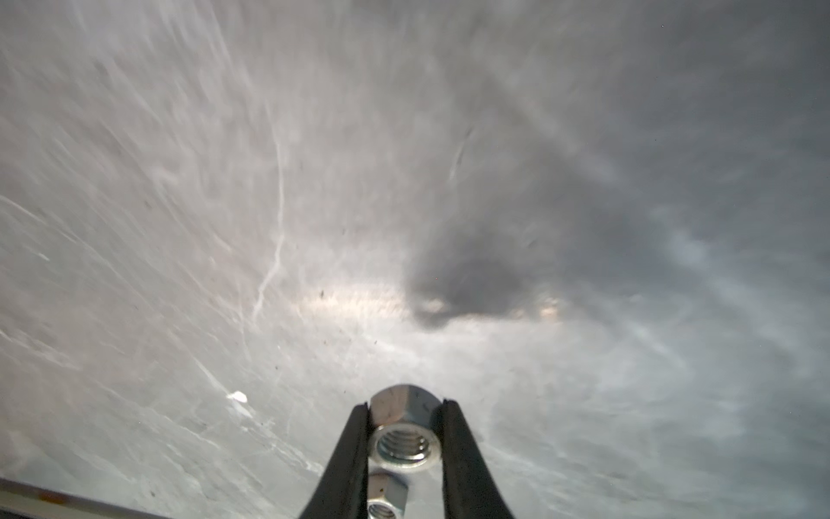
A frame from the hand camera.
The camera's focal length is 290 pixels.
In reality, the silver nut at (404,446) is 1.8 centimeters wide.
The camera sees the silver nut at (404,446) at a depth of 9.5 centimeters.
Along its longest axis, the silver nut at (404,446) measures 2.7 centimeters.
